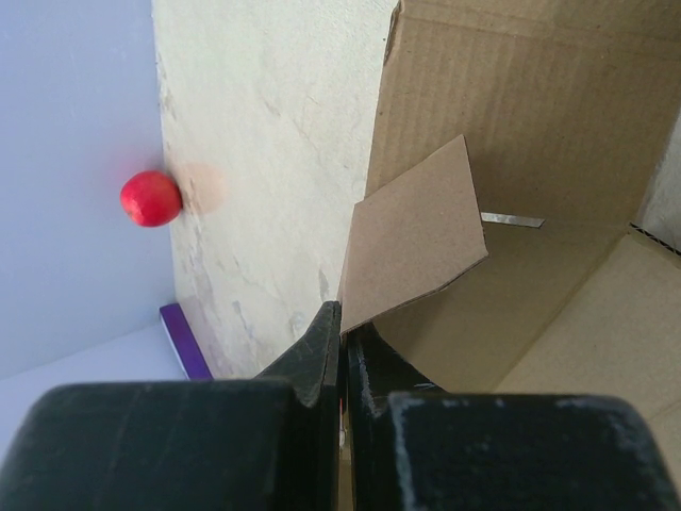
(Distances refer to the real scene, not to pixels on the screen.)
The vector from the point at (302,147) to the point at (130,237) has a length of 50.3 cm.
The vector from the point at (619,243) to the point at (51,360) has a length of 93.9 cm.
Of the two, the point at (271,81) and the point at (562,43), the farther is the point at (271,81).
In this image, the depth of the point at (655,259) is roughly 14.1 cm.
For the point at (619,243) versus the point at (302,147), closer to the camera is the point at (619,243).
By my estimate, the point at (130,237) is 68.0 cm from the camera.
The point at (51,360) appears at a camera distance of 78.5 cm.
